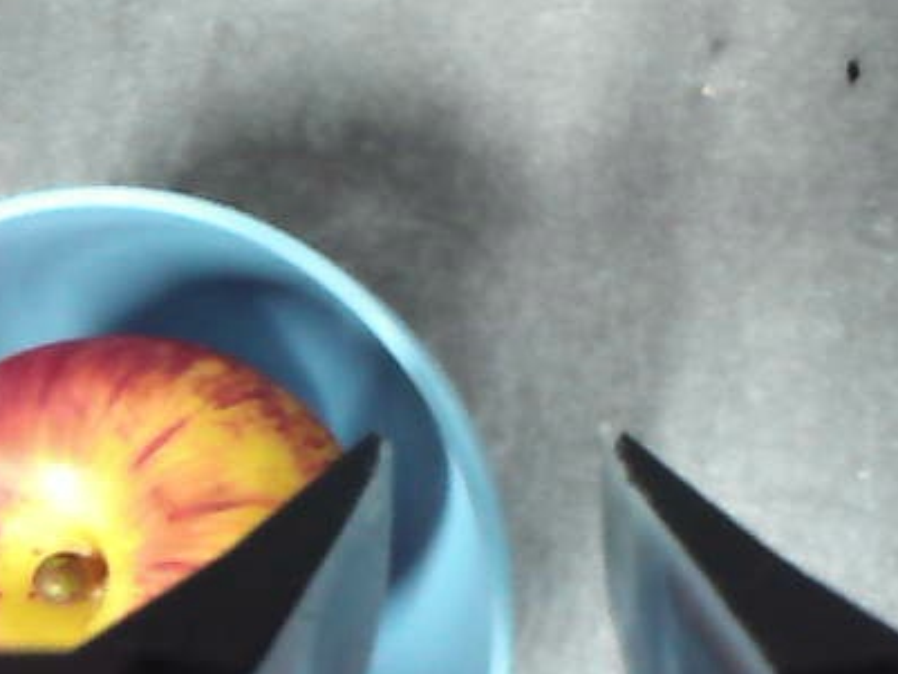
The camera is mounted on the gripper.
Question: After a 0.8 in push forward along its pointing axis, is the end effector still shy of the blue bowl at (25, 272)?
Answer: Yes

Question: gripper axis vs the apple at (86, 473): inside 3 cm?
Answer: No

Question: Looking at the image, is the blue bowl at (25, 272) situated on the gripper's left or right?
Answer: left

